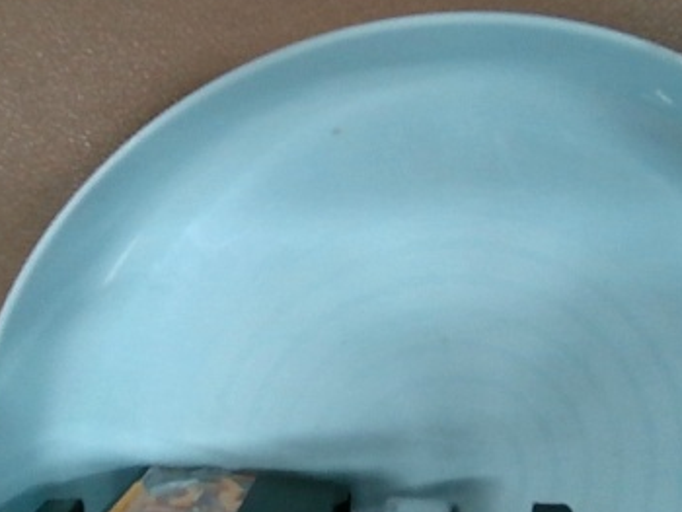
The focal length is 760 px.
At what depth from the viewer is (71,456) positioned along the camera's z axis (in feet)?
0.493

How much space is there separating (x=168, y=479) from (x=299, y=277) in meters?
0.048

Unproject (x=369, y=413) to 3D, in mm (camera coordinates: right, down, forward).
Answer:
(6, 32, 154)

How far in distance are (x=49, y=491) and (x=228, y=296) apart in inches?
2.09

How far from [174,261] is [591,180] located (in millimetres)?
82

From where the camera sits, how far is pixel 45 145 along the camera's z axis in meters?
0.148

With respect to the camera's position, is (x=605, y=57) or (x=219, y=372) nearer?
(x=605, y=57)

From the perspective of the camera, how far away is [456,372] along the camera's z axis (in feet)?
0.501

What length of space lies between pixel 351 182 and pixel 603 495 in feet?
0.278

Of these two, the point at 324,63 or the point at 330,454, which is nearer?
the point at 324,63

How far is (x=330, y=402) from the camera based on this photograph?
15.3 cm

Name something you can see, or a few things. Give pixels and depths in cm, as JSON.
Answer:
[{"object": "blue plate", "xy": [546, 271], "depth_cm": 14.9}]

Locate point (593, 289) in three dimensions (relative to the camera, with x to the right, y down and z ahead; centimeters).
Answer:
(5.0, 0.7, 14.9)

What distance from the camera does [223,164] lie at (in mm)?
140

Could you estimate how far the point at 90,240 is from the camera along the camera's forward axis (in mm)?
137

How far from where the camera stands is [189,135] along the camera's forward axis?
13.5 centimetres

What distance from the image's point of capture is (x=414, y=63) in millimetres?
135
